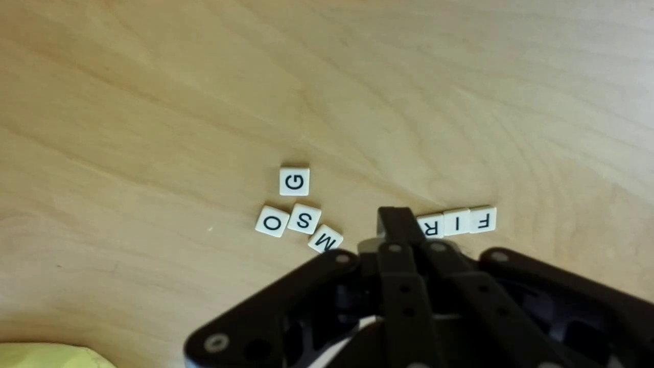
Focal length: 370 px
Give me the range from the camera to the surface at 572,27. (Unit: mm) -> 217mm
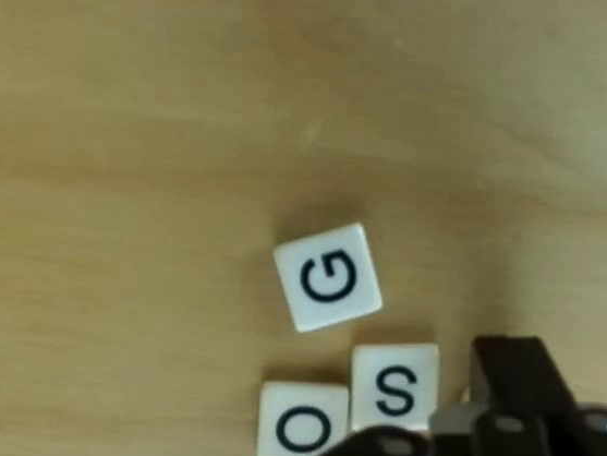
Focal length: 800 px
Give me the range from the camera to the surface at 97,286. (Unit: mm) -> 163mm
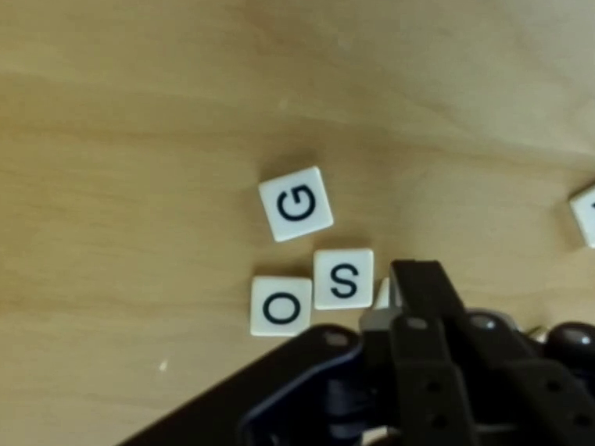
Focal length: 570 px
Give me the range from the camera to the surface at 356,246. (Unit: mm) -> 180mm
